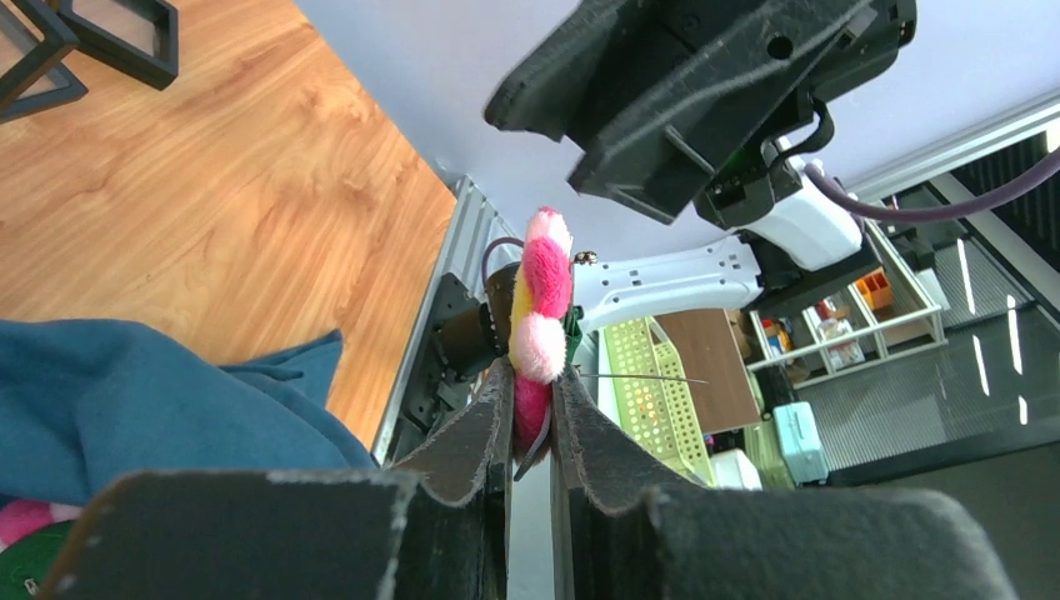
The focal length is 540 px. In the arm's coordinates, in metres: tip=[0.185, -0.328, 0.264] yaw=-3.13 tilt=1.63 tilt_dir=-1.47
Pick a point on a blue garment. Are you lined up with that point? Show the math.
Blue garment: at (119, 405)
Where the gripper would land if lowered vertically: (99, 561)
Offset right in the image: about -0.051 m, ignoring height (the point only appears right of the landing spot because of the viewpoint)
Offset up in the image: about 0.020 m
Image right, in the arm's axes = (cos(yaw), sin(yaw)) = (cos(-3.13), sin(-3.13)) = (-1.000, -0.012)
Image up, in the arm's axes = (-sin(yaw), cos(yaw)) = (0.012, -1.000)
Move = offset right * image right + offset up * image up = -0.051 * (-1.000, -0.012) + 0.020 * (0.012, -1.000) = (0.051, -0.019) m
Goal = tip + move = (0.185, -0.328) + (0.051, -0.019) = (0.236, -0.347) m
Length of the move = sqrt(0.051^2 + (-0.019)^2) = 0.054 m
Lined up (within 0.02 m)? 0.054 >= 0.02, so no
